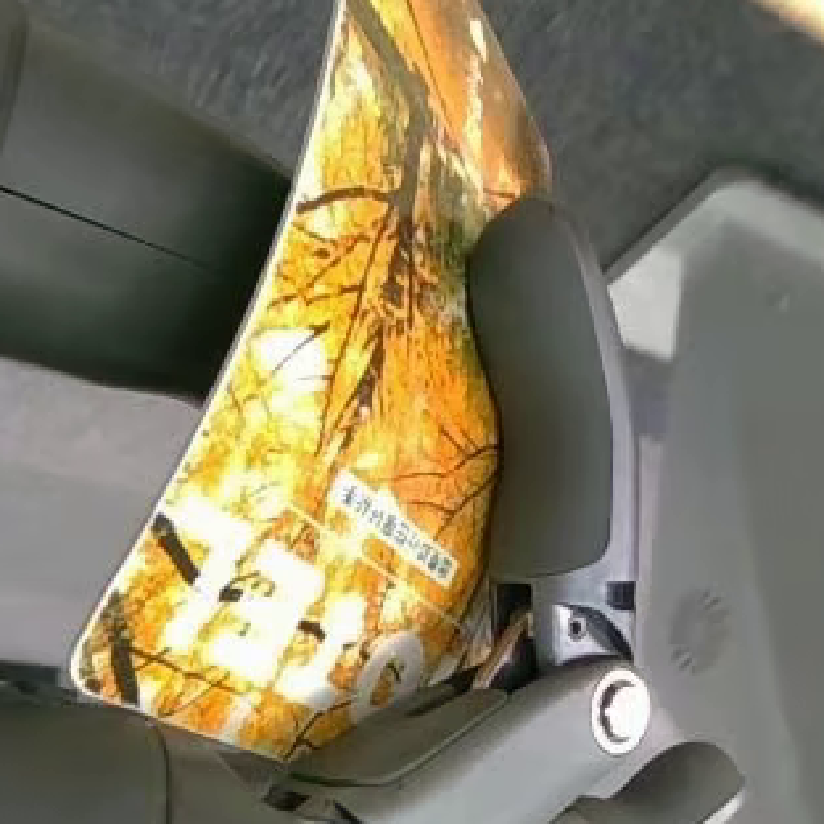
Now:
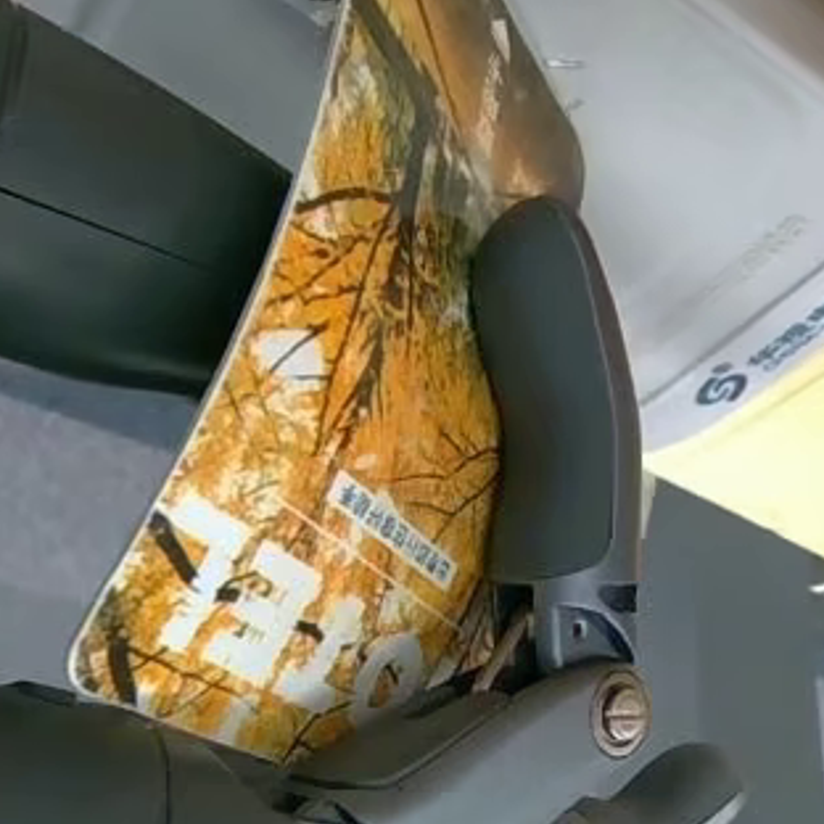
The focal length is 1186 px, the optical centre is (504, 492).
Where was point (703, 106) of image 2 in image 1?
out of view
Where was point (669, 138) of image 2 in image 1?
out of view
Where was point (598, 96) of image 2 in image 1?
out of view
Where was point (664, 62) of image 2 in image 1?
out of view
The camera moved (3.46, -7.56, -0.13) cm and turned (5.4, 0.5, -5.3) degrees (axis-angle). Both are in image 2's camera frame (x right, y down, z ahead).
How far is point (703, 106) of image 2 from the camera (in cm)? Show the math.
Same point in image 1: out of view, so can't triangulate
Depth ≈ 15.1 cm
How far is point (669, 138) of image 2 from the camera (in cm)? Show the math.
Same point in image 1: out of view, so can't triangulate
Depth ≈ 15.6 cm
